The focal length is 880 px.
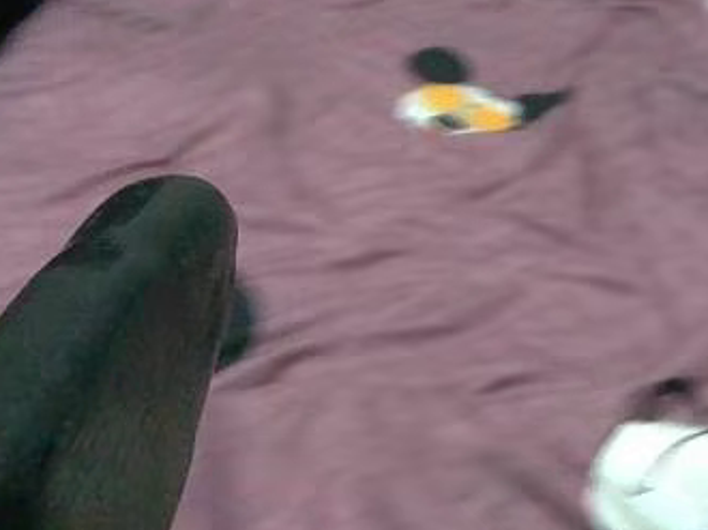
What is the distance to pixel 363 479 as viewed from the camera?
0.364m

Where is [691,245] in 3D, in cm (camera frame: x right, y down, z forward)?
(21.3, -1.1, 53.4)

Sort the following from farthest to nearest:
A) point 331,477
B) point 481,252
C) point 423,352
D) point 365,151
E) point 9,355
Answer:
point 365,151, point 481,252, point 423,352, point 331,477, point 9,355

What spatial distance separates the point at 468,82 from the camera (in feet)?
2.263

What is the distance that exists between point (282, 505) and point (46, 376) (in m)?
0.299

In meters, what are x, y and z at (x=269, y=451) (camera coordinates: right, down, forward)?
(-0.034, 0.077, 0.378)

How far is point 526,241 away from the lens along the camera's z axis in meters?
0.541

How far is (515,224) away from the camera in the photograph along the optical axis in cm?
55.5

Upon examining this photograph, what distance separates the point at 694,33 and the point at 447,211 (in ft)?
1.232

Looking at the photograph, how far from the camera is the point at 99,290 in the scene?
0.245ft

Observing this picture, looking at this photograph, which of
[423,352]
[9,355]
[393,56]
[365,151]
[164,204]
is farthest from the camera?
[393,56]

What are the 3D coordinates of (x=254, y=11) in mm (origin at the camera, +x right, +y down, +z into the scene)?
(-86, -219, 754)

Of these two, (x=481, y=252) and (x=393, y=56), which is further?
(x=393, y=56)

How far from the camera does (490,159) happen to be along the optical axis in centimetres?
61.2

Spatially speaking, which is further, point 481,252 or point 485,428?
point 481,252

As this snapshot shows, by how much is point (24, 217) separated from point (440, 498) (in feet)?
1.026

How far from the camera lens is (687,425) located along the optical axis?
0.424 m

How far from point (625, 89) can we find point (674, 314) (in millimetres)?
262

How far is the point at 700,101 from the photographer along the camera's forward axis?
0.689m

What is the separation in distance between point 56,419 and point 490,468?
34.7 centimetres

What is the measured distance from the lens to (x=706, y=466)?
0.389m

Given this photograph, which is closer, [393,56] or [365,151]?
[365,151]

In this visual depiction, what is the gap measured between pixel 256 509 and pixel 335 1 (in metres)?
0.535
